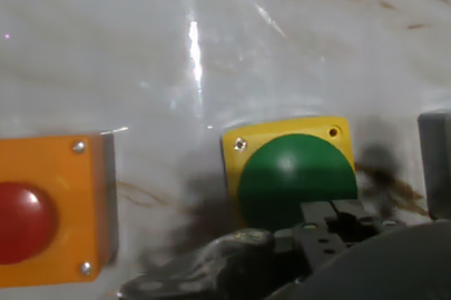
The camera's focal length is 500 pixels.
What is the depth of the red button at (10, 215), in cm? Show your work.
Physical span ≈ 3.9 cm
Edges: (10, 182), (10, 263)
Apparent span = 263 − 182 = 81 px
Depth = focal length × physical span / apparent span = 500 × 3.9 / 81 = 24.1 cm
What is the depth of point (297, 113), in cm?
34.2
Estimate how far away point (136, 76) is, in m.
0.33
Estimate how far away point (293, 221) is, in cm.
25.2
